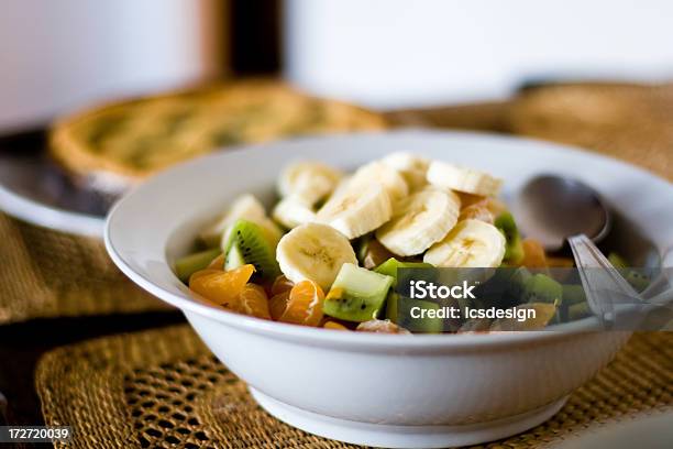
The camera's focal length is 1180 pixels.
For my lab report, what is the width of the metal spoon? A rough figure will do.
5 cm
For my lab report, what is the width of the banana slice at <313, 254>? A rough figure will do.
3 cm
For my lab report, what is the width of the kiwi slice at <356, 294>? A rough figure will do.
2 cm
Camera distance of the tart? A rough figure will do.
78 cm
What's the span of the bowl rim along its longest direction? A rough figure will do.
19 cm
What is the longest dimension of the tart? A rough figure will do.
22 cm
